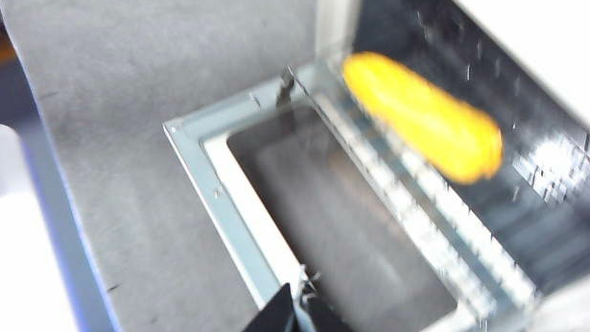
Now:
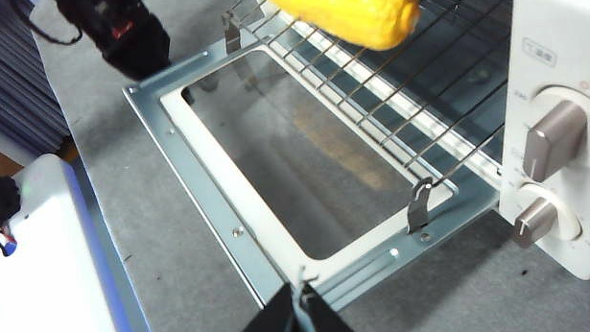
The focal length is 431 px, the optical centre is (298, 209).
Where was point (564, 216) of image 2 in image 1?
out of view
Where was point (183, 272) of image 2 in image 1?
[184, 320]
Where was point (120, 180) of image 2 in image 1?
[106, 189]
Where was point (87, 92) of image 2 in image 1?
[65, 63]
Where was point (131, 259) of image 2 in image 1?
[118, 291]
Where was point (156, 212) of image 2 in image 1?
[153, 240]
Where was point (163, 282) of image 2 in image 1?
[158, 327]
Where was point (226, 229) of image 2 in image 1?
hidden
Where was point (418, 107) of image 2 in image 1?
[456, 208]
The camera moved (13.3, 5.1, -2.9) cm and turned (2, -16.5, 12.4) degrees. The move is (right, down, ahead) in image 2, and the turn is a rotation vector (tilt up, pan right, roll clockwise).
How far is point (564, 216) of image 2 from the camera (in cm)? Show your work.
Same point in image 1: out of view, so can't triangulate
Depth by eye ≈ 20.7 cm
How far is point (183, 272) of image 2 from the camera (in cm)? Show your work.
Same point in image 1: (184, 320)
Lens distortion: small
With the camera's turn undone = (184, 320) rotated by (-2, 16.5, -12.4) degrees = (337, 341)
Disparity in x = 337 - 183 = 154 px
Pixels from centre = 337 - 298 = 39 px
Depth = (focal length * move right - pixels from centre * move ahead) / disparity = (431 * 13.3 - 39 * (-2.9)) / 154 = (5732.3 - (-113.1)) / 154 = 5845.4 / 154 = 38.0 cm
